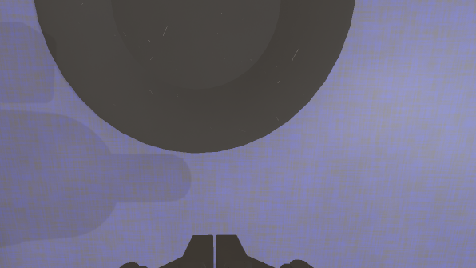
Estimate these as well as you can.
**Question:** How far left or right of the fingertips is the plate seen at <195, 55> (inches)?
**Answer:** Left: 0.4 inches

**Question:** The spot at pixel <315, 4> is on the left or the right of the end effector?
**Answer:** Right

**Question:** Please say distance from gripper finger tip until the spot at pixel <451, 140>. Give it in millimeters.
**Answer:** 189 millimeters

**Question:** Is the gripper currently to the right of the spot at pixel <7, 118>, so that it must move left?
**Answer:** Yes

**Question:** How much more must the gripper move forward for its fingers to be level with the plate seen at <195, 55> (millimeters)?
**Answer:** 108 millimeters

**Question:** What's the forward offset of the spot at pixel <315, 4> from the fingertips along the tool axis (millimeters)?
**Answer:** 98 millimeters

